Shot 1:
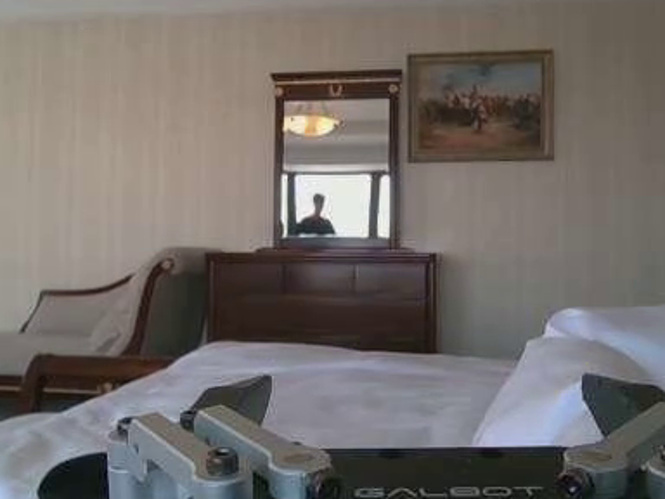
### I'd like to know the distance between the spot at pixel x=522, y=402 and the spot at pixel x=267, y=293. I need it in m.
3.05

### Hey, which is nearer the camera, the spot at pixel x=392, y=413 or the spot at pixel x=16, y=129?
spot at pixel x=392, y=413

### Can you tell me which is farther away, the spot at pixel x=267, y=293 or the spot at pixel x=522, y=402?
spot at pixel x=267, y=293

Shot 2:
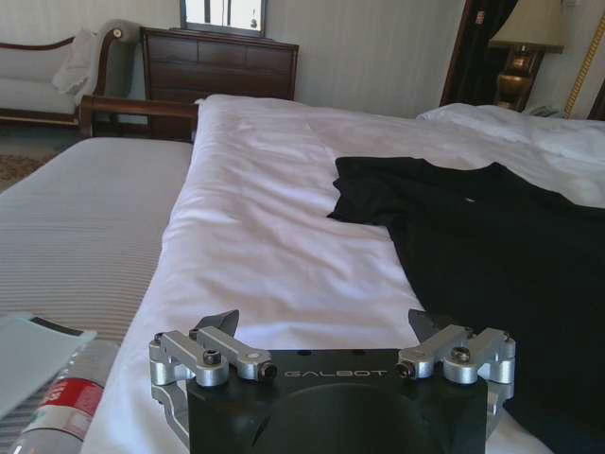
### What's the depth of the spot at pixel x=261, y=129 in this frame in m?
1.07

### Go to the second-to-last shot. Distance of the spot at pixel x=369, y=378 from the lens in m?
1.40

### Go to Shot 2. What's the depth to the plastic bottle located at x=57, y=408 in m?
0.35

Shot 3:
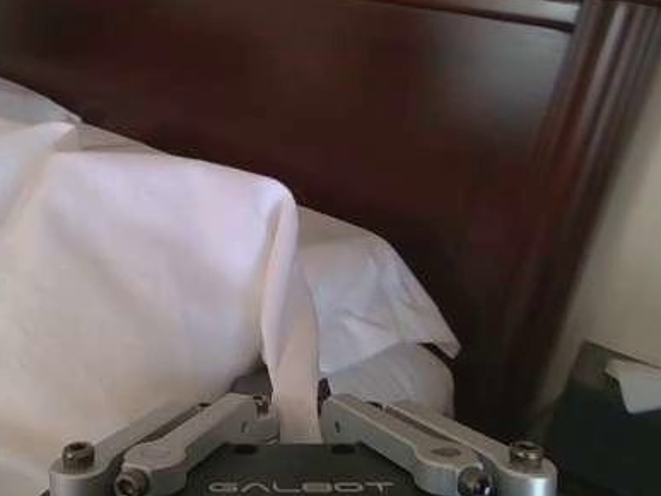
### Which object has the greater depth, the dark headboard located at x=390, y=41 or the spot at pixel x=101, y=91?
spot at pixel x=101, y=91

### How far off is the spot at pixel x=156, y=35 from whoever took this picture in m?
1.16

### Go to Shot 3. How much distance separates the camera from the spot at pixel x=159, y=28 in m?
1.15

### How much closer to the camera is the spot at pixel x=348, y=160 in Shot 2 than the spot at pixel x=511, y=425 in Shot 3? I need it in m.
0.20

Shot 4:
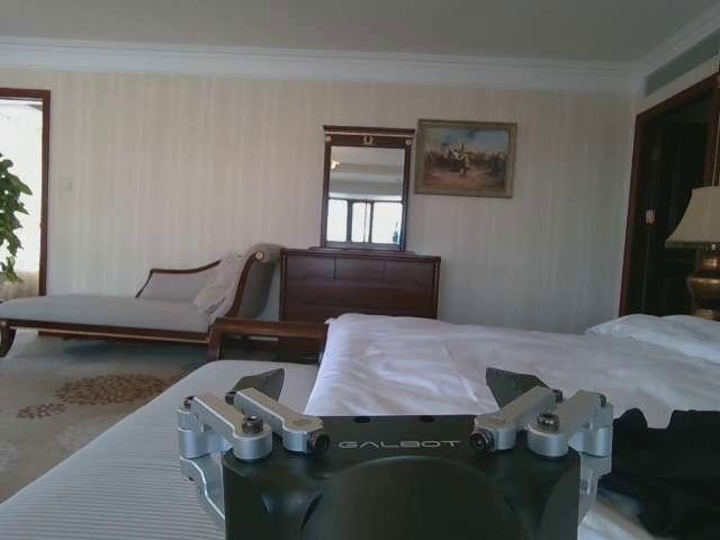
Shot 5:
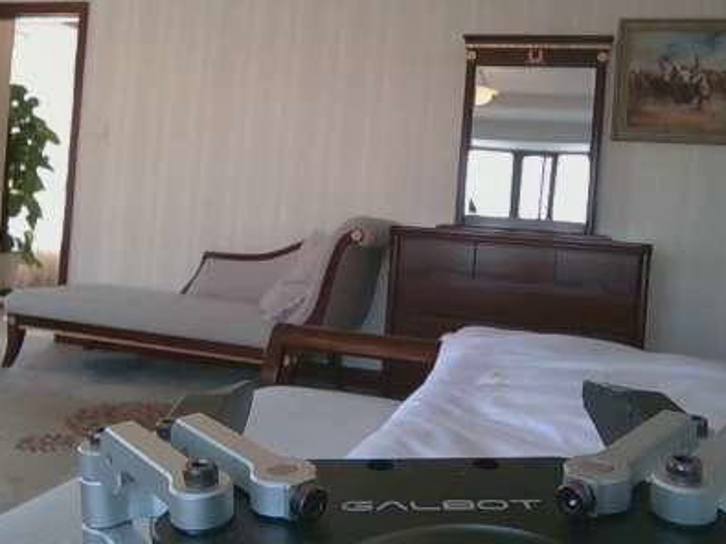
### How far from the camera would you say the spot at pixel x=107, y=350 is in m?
4.18

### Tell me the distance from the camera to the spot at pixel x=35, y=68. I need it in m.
4.68

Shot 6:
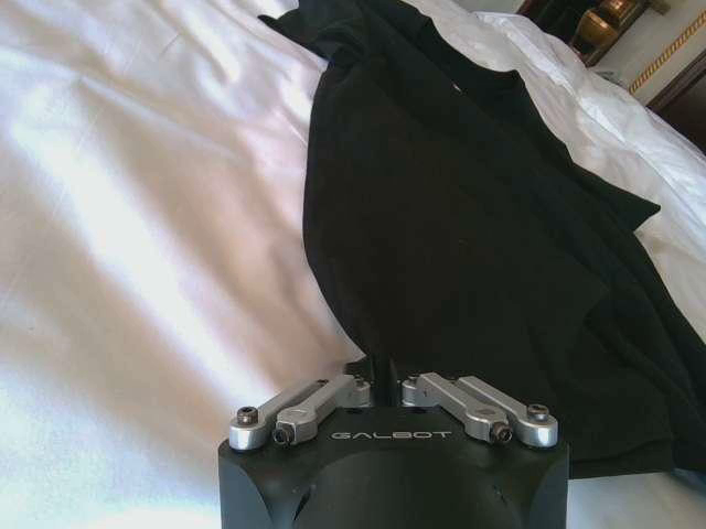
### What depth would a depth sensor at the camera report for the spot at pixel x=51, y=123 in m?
0.20

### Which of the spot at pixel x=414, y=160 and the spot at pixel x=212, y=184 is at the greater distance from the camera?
spot at pixel x=414, y=160

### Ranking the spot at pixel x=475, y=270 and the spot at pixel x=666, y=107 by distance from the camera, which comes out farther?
spot at pixel x=666, y=107

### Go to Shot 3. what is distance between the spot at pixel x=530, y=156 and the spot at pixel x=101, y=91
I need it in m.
0.84

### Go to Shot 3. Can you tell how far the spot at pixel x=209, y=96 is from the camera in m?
1.11

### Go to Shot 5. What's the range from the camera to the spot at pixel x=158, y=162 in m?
4.21

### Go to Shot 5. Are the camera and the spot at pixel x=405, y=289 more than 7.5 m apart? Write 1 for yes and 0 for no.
0

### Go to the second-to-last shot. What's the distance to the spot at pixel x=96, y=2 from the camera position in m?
4.28

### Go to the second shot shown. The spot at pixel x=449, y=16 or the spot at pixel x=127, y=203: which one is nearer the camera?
spot at pixel x=127, y=203

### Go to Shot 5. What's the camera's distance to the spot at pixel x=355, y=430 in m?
1.49

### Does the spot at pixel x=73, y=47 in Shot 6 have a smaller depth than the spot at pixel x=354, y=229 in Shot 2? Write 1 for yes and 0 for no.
1

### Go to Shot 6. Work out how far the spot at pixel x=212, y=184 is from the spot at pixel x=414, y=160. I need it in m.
0.19

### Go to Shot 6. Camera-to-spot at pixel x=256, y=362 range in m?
0.17

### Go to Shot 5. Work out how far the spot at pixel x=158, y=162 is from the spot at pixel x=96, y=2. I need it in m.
1.07

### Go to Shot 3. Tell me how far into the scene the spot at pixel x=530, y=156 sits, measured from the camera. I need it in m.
0.83

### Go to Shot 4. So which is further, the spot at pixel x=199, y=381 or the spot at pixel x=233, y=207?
spot at pixel x=233, y=207

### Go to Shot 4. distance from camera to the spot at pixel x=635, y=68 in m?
3.48

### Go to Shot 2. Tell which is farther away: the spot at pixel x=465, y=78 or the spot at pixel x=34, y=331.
spot at pixel x=465, y=78

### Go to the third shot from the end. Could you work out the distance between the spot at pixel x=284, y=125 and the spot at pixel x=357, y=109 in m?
0.61

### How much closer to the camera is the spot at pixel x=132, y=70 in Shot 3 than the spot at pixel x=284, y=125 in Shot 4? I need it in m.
2.42

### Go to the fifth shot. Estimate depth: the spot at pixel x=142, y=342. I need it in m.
3.45

